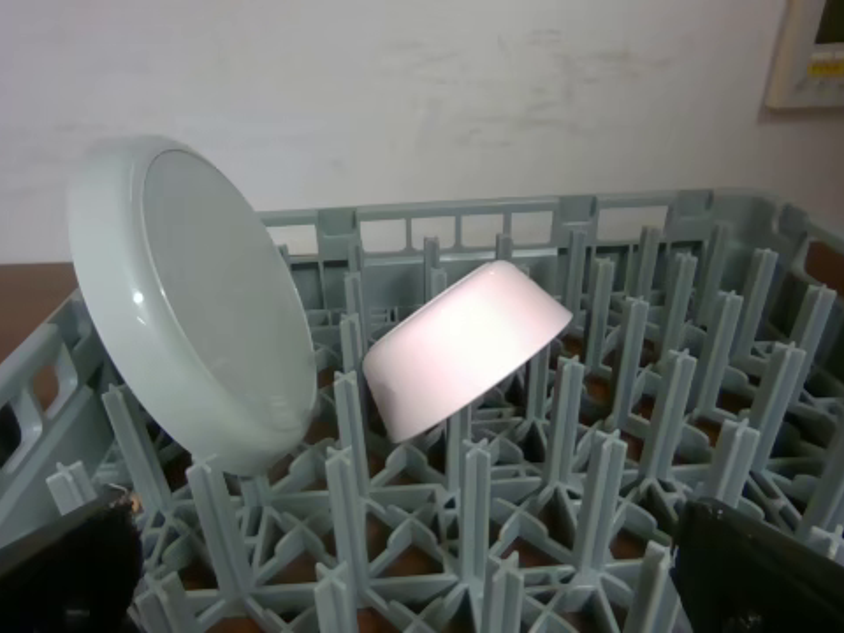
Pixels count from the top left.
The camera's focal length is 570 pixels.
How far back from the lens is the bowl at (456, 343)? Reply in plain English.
267 millimeters or so.
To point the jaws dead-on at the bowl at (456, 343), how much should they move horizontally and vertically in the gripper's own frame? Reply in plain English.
In the gripper frame, pointing the fingers straight at the bowl at (456, 343) calls for a shift of 21 millimeters right and 52 millimeters down.
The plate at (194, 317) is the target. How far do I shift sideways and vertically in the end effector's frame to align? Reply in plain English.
Move the gripper 91 millimeters left and 30 millimeters down.
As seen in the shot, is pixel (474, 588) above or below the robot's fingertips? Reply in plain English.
In the shot, pixel (474, 588) is below the robot's fingertips.
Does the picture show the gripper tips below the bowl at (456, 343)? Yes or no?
Yes.
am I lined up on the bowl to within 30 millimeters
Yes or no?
No
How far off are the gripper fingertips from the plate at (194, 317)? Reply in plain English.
Looks like 175 millimeters.
